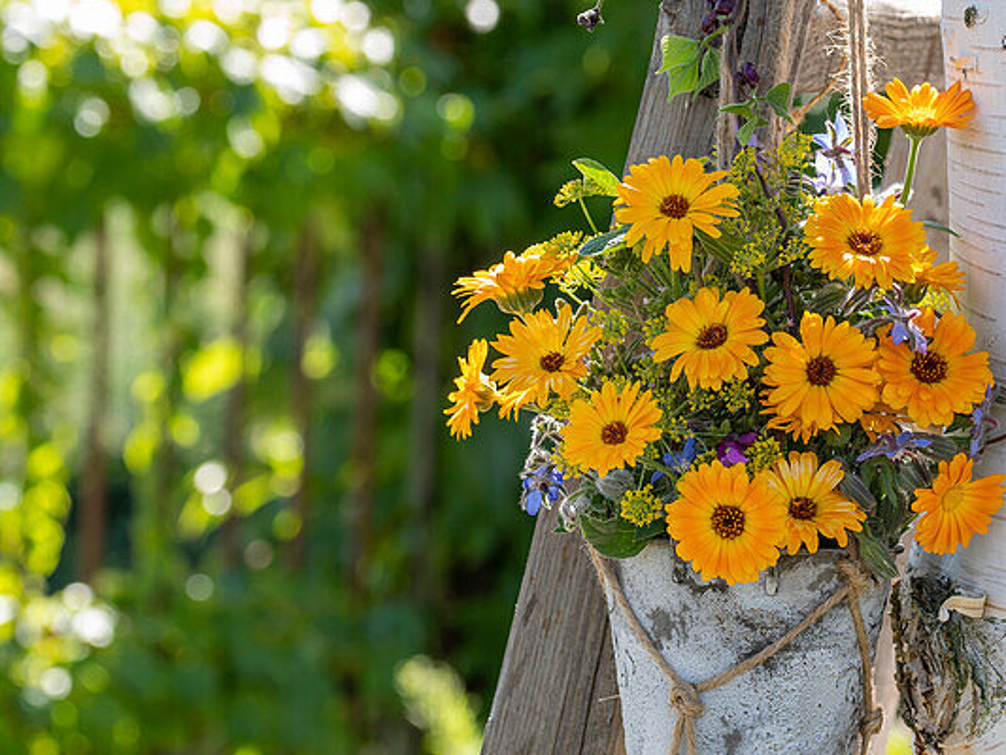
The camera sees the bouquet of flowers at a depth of one thousand eighty-five millimetres.
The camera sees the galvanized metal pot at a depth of one thousand one hundred fourteen millimetres.
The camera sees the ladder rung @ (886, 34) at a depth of one thousand three hundred fifty-five millimetres.
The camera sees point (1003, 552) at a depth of one thousand eighty-five millimetres.
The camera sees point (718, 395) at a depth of one thousand one hundred two millimetres.
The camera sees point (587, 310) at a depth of one thousand one hundred forty-one millimetres.
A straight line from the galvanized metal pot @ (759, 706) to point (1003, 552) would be one hundred eighteen millimetres long.
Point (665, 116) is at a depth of one thousand two hundred fifty millimetres.
